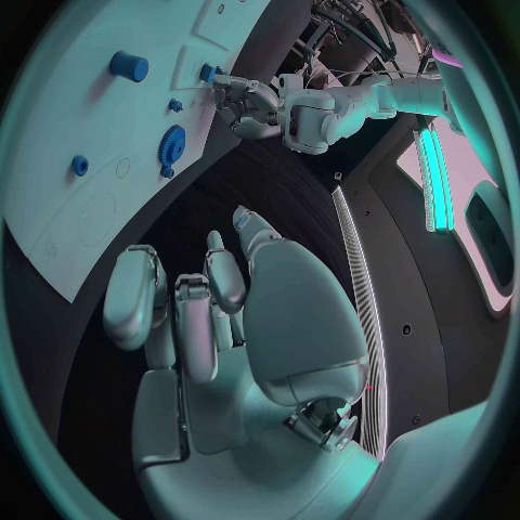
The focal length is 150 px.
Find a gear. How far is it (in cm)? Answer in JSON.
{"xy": [172, 141], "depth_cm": 18.2}
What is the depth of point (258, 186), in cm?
123.0
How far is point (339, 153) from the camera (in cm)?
231.7
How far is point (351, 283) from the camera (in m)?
1.547
